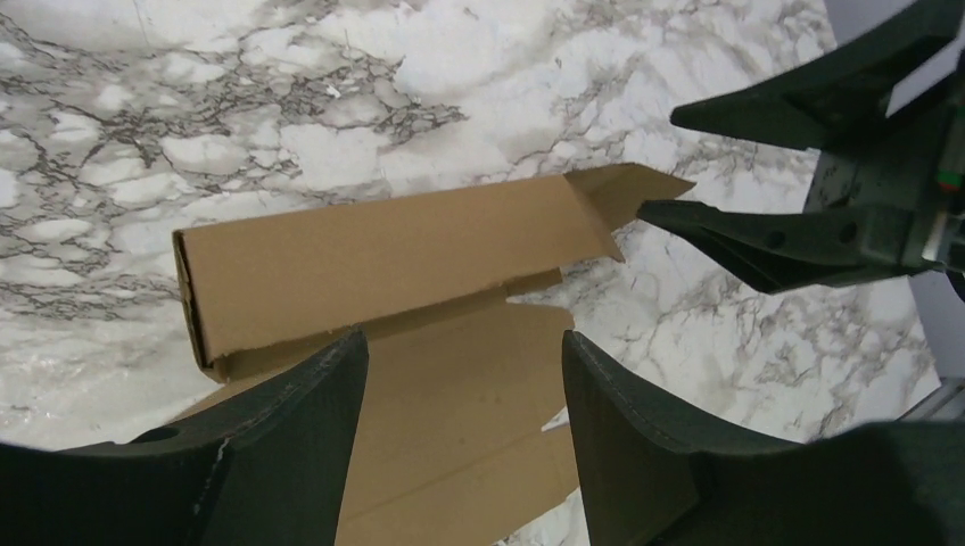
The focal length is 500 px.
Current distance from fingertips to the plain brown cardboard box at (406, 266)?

2.6 in.

